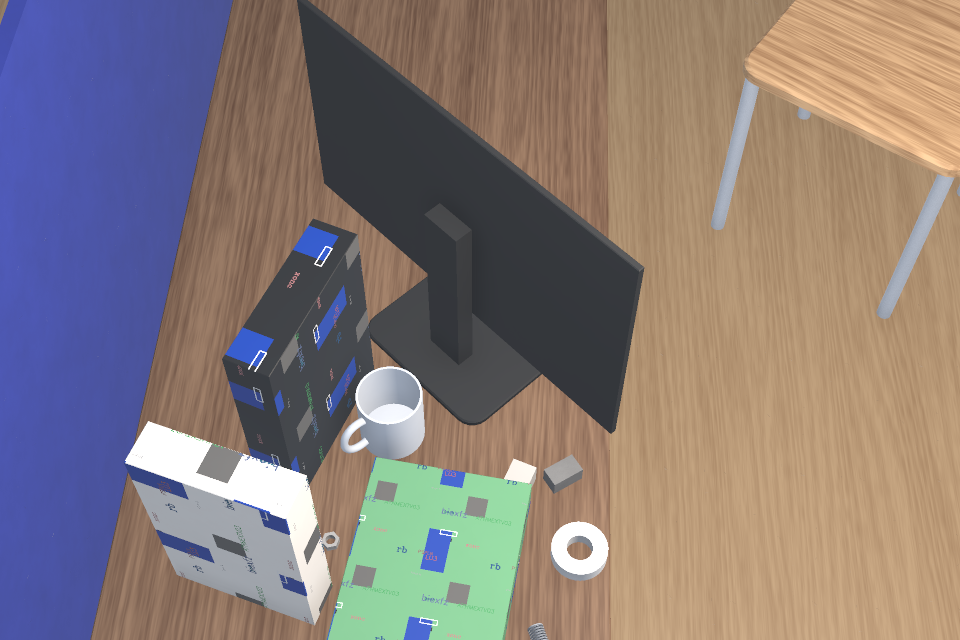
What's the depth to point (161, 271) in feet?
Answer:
6.7 feet.
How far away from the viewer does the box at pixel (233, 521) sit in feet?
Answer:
4.5 feet.
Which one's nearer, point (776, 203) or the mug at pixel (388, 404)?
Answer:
The mug at pixel (388, 404).
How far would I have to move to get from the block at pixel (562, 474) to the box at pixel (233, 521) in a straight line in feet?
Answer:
1.5 feet.
